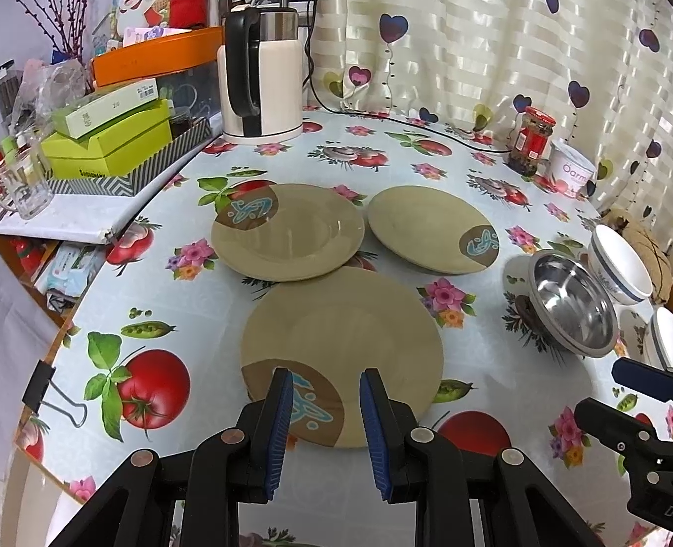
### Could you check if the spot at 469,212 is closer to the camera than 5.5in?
no

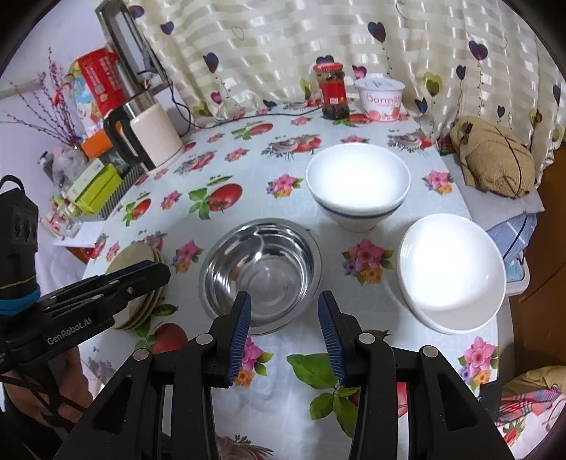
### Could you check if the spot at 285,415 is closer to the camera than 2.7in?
no

